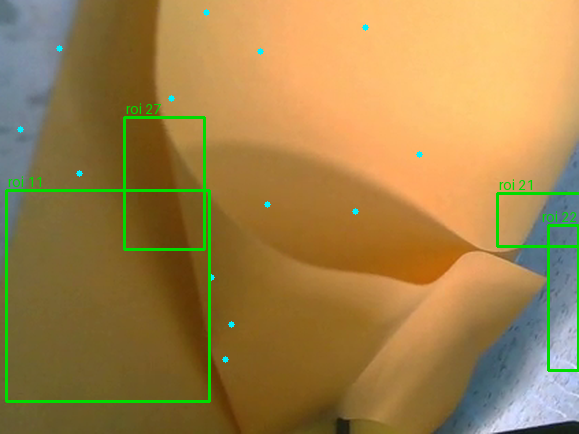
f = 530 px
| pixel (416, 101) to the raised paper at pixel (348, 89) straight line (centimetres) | 1.4 |
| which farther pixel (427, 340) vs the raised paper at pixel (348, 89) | pixel (427, 340) |
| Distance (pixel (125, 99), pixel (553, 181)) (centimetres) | 10.1 |
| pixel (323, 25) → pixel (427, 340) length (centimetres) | 6.5 |
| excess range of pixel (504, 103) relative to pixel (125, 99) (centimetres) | 4.5 |
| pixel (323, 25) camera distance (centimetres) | 6.2 |
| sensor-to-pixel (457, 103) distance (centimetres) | 8.3 |
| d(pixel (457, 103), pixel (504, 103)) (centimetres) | 1.4 |
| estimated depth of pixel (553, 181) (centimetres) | 11.7 |
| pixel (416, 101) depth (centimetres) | 7.7 |
